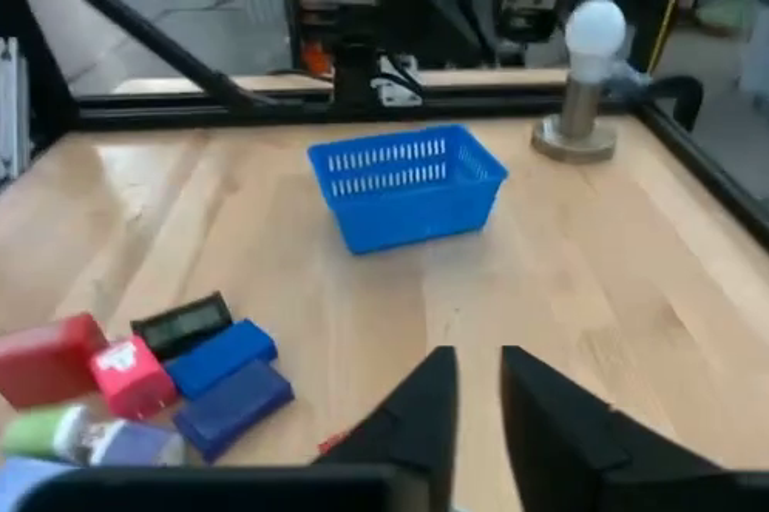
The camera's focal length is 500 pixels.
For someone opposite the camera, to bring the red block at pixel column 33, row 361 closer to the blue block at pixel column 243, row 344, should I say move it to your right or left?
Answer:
left
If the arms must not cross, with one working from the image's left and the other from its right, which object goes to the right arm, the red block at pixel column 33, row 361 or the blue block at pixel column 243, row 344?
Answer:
the blue block
